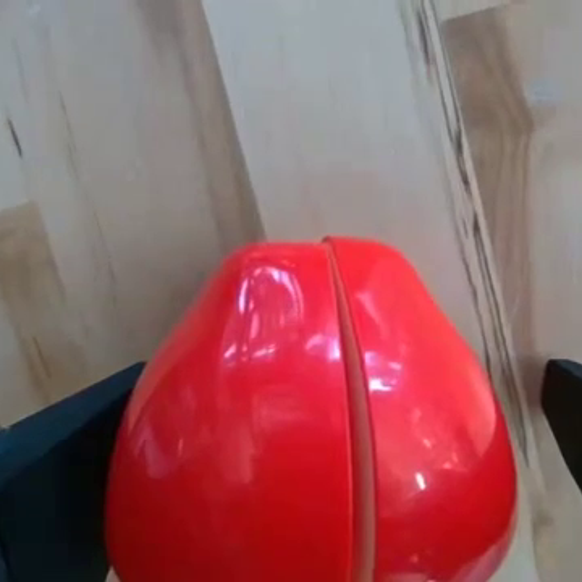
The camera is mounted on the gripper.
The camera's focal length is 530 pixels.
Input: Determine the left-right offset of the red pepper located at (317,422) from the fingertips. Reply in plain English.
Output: Roughly 9 mm to the left for the red pepper located at (317,422).
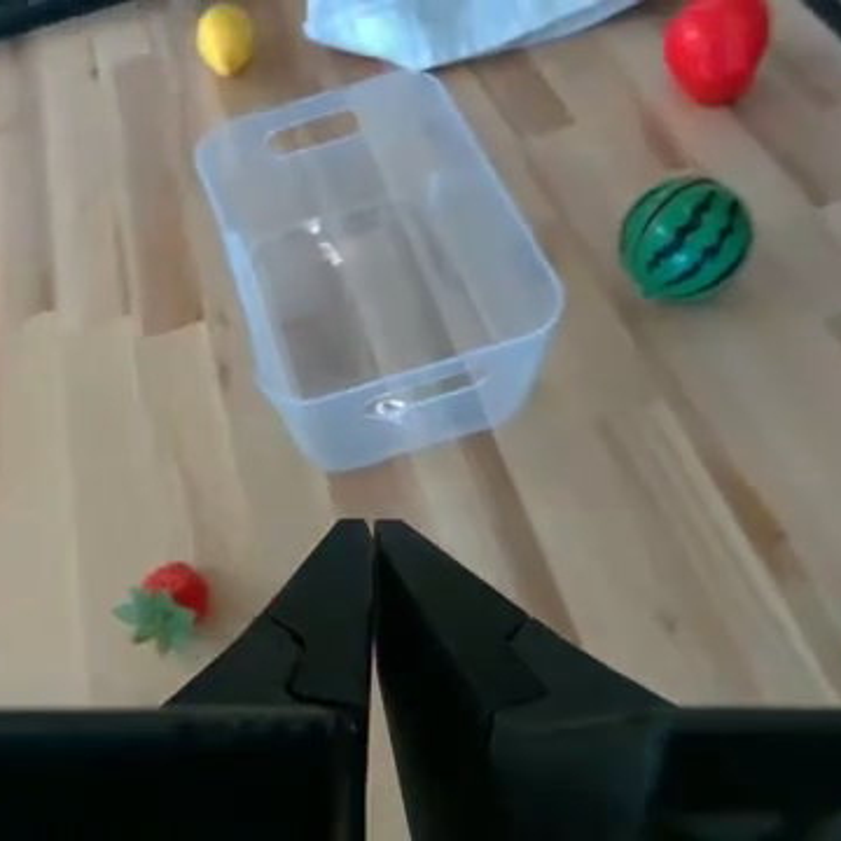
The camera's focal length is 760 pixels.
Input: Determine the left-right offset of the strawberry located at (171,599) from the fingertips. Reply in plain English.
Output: Roughly 75 mm to the left for the strawberry located at (171,599).
